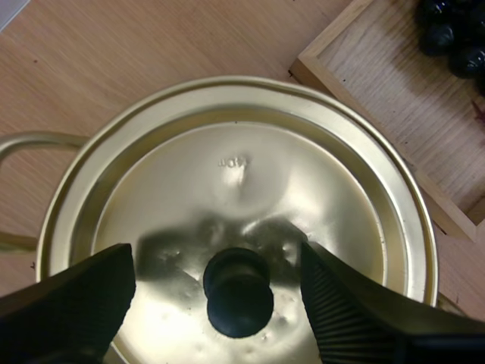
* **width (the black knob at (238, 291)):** 2.2 cm
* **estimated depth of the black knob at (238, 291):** 9.8 cm
